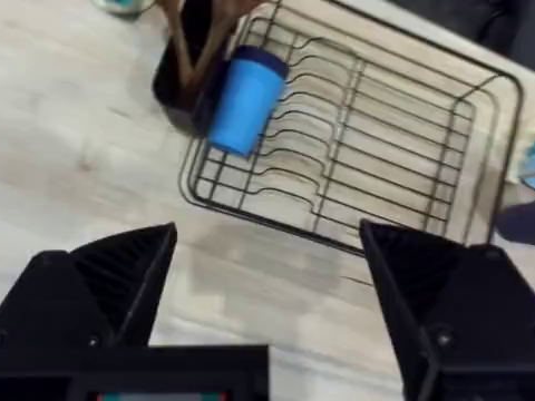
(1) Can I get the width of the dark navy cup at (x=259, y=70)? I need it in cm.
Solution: About 6.3 centimeters across.
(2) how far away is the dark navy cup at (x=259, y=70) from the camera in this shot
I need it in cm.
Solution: Approximately 46.5 centimeters.
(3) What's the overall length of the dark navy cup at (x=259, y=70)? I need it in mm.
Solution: Looks like 124 millimeters.
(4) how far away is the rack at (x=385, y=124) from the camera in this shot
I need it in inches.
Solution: Roughly 24.2 inches from the viewpoint.
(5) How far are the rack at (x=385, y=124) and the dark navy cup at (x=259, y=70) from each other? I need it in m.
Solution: Roughly 0.243 meters.
